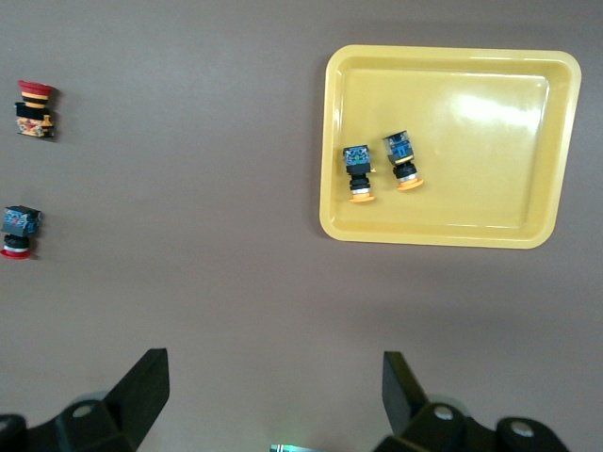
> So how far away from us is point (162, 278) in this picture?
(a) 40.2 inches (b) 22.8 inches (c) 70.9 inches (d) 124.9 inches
(b) 22.8 inches
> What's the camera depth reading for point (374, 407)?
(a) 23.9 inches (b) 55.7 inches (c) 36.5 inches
(a) 23.9 inches
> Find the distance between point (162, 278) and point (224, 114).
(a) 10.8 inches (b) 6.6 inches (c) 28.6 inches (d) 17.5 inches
(a) 10.8 inches
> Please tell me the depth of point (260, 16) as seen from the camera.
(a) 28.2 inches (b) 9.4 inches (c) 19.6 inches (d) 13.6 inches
(c) 19.6 inches
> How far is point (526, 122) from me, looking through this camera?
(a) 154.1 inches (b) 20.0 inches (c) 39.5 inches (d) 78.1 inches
(b) 20.0 inches
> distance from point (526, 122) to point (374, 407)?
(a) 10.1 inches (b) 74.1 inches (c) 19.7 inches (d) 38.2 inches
(c) 19.7 inches
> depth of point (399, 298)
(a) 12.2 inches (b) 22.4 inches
(b) 22.4 inches
